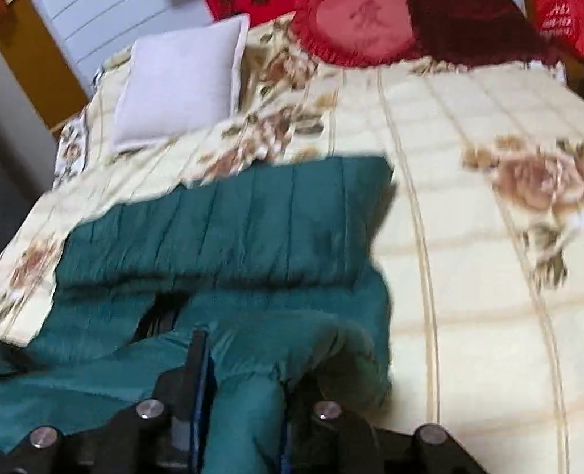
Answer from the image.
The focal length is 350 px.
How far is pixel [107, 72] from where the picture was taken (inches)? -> About 41 inches
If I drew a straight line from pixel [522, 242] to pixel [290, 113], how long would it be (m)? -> About 0.53 meters
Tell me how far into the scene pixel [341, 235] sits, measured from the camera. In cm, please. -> About 32 centimeters
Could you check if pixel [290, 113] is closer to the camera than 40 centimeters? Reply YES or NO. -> NO
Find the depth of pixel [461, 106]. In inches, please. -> About 21 inches
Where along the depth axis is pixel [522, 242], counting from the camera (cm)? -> About 30 centimeters
